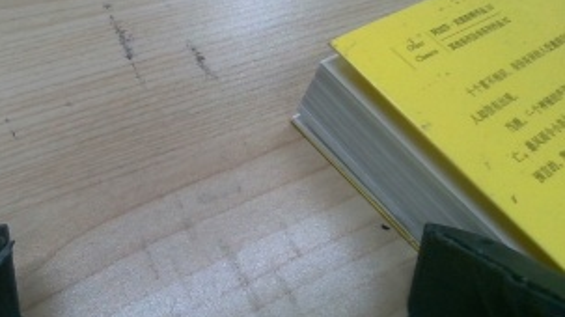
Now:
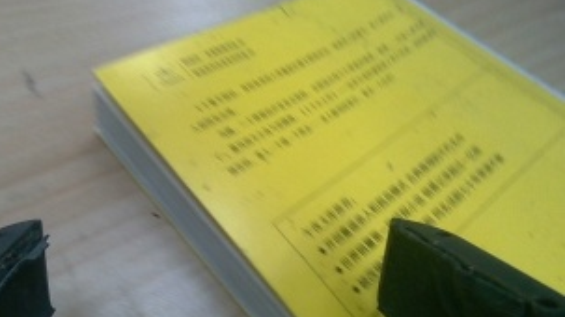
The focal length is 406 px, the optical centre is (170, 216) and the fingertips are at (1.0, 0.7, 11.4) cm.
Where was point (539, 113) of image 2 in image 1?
out of view
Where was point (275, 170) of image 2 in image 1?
out of view
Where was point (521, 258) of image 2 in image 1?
out of view
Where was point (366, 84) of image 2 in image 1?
out of view
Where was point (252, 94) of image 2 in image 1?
[526, 74]
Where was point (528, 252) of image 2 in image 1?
out of view
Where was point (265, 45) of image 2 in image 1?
[523, 13]
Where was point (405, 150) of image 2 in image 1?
out of view
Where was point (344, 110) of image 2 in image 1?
out of view
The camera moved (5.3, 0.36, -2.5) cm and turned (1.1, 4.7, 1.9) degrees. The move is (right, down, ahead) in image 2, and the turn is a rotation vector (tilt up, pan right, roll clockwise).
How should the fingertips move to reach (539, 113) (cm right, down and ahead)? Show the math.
Match in image 1: out of view, so can't triangulate
Depth by eye ~ 14.9 cm
Right of the camera ~ 13.7 cm
Down from the camera ~ -3.8 cm
From the fingertips = (right, down, depth) - fingertips = (13.7, -3.8, 14.9) - (1.0, 0.7, 11.4) = (12.7, -4.5, 3.5) cm
If I closed now, would that point be between the fingertips? no
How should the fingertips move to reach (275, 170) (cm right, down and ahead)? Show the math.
Match in image 1: out of view, so can't triangulate
Depth by eye ~ 12.0 cm
Right of the camera = (x - centre x) * depth / focal length = (275 - 170) * 12.0 / 406 = 3.1 cm
Down from the camera = (y - centre y) * depth / focal length = (170 - 216) * 12.0 / 406 = -1.4 cm
From the fingertips = (right, down, depth) - fingertips = (3.1, -1.4, 12.0) - (1.0, 0.7, 11.4) = (2.1, -2.1, 0.6) cm
If I closed now, would that point be between the fingertips? no
